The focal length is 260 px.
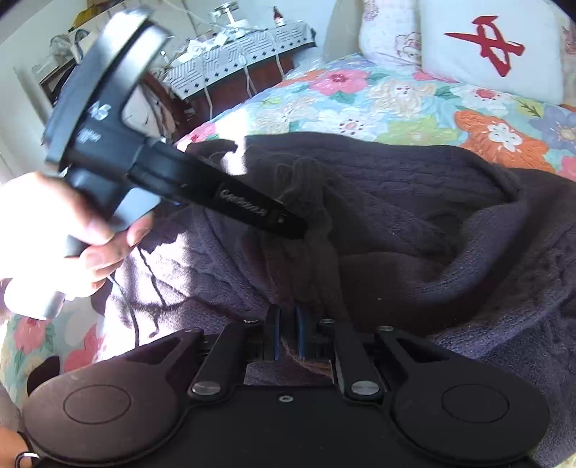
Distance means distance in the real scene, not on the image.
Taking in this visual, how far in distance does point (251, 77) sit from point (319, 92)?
0.71 m

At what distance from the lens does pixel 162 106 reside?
1472 millimetres

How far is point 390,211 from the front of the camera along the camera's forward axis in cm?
23.1

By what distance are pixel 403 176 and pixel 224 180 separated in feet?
0.76

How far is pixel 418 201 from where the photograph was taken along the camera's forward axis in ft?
0.81

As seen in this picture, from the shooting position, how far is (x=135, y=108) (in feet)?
4.62

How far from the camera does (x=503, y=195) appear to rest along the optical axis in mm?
207

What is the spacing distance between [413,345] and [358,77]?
2.073 feet

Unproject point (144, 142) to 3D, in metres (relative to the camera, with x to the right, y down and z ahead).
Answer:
(-0.059, -0.046, 0.096)

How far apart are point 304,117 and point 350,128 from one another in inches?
3.70

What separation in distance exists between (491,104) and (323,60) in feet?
2.07

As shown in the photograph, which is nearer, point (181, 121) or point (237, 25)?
point (237, 25)

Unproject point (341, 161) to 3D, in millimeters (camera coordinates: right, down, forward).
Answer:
(73, -112, 325)

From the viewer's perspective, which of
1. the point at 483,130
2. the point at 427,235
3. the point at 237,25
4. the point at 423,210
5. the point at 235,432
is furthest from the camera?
the point at 237,25

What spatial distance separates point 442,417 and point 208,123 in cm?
67.8

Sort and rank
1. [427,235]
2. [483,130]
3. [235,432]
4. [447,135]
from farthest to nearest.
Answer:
[447,135], [483,130], [427,235], [235,432]

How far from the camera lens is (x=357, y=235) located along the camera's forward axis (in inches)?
8.85

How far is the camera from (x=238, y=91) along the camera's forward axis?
1.03 metres

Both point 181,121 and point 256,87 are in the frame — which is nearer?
point 256,87

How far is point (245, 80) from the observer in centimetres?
101.2

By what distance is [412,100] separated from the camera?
1.294ft

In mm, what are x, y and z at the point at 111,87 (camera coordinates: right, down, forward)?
(-75, -70, 82)

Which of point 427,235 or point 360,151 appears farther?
point 360,151
